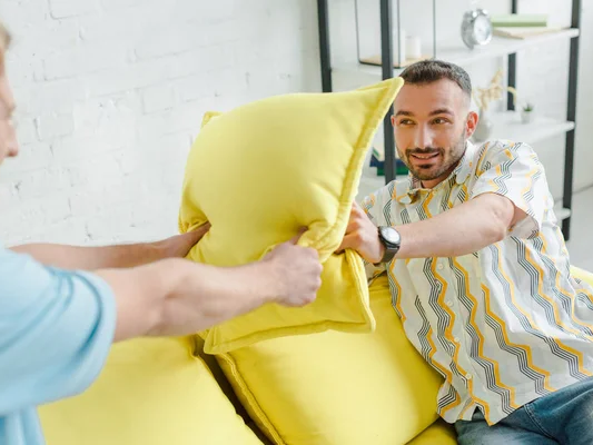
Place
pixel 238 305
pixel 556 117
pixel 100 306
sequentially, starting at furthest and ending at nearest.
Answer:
1. pixel 556 117
2. pixel 238 305
3. pixel 100 306

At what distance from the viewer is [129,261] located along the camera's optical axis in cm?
151

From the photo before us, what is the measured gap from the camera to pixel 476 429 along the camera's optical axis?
176cm

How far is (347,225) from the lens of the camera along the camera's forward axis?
1.47 metres

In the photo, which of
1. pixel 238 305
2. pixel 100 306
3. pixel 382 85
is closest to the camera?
pixel 100 306

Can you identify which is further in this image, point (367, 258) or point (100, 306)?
point (367, 258)

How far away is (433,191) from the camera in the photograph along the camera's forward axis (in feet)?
6.41

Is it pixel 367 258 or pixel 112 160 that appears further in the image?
pixel 112 160

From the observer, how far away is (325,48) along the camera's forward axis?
9.84ft

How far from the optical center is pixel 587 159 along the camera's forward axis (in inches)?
173

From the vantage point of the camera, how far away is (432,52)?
3.18 meters

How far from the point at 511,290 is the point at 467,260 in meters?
0.12

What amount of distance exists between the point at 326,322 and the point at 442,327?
51 cm

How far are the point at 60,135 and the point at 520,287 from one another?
1451 mm

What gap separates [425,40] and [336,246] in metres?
2.22

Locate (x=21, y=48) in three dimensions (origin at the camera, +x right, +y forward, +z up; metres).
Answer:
(-0.80, 2.32, 0.51)

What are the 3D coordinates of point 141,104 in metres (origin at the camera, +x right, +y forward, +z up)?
(-0.51, 2.60, 0.39)

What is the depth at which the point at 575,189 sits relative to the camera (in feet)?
14.4

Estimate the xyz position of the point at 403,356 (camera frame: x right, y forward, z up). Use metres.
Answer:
(0.25, 1.85, -0.31)

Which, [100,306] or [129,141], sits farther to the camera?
[129,141]

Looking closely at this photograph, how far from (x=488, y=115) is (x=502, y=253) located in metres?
2.05

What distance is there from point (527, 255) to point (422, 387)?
39 centimetres

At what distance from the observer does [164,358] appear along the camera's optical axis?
1562 mm
